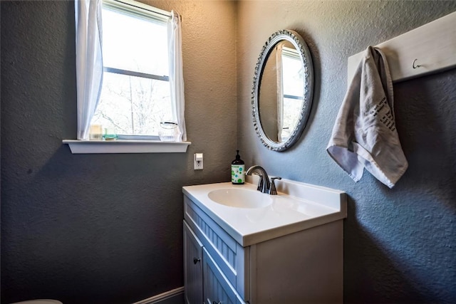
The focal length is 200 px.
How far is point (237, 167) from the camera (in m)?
1.34
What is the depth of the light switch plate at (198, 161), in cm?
137.6
